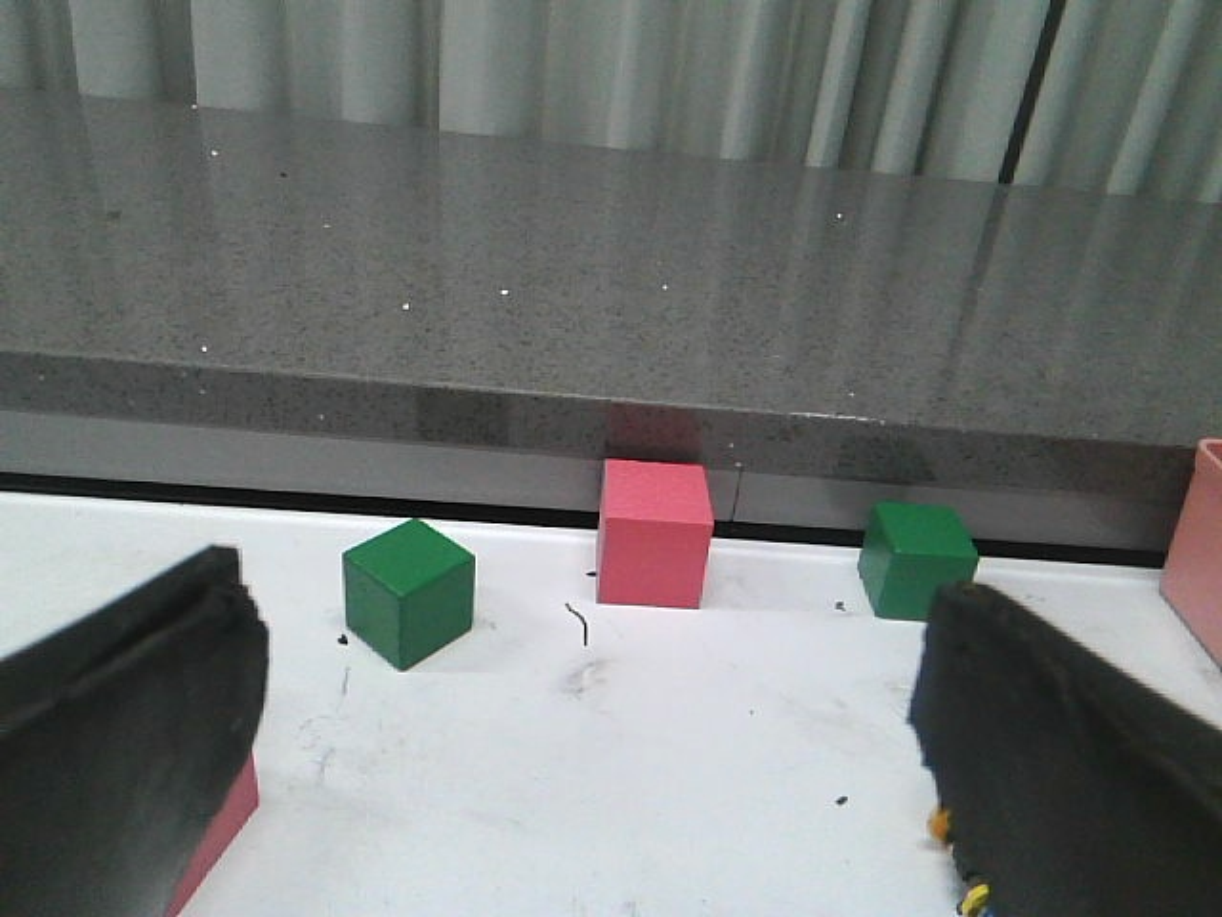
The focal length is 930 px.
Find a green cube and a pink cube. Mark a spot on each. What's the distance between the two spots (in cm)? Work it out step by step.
Green cube: pixel (409, 581), depth ≈ 45.5 cm
Pink cube: pixel (655, 514), depth ≈ 50.3 cm
Offset in the image plane ≈ 12.5 cm
Depth offset = 50.3 − 45.5 = 4.8 cm
Total distance = √(offset in the image plane² + depth offset²) = √(12.5² + 4.8²) = 13.4 cm
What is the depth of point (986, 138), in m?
1.107
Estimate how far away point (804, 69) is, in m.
1.092
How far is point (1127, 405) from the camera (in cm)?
59.7
